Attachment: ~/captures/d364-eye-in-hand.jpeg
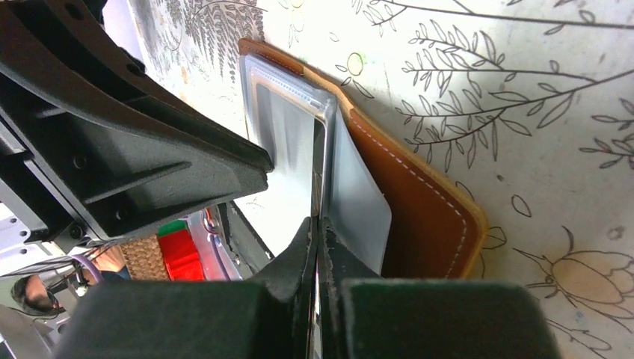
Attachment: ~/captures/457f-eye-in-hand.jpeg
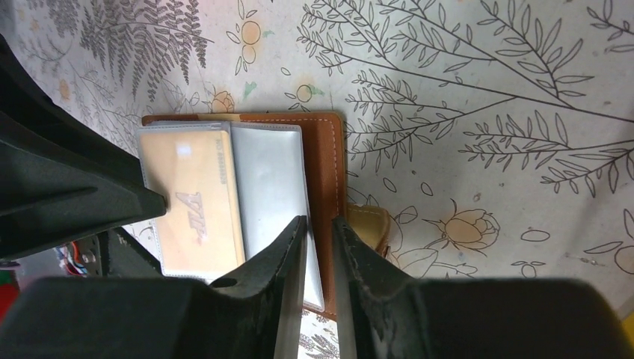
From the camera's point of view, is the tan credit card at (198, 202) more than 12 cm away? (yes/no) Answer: Yes
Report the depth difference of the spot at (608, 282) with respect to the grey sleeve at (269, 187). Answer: -6.2 cm
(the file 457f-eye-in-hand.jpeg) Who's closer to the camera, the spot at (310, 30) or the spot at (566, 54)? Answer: The spot at (566, 54)
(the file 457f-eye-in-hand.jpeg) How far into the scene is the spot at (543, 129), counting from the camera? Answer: 10.2 cm
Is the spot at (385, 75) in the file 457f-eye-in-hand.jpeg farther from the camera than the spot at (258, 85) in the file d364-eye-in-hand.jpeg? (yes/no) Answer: No
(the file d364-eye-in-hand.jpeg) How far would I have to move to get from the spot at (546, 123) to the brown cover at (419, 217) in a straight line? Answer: 5.0 cm
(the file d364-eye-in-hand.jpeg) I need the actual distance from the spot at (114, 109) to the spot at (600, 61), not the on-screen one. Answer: 15.3 cm
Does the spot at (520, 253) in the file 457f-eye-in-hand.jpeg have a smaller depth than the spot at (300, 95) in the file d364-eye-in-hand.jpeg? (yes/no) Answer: Yes
